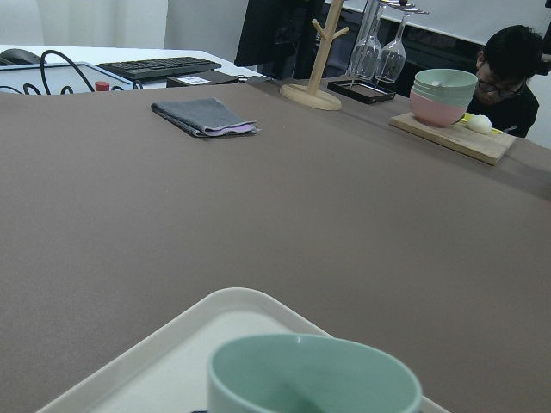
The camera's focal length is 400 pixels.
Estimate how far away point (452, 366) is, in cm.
29.1
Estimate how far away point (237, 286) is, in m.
0.31
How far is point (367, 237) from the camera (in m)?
0.43
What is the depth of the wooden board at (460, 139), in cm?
87.1
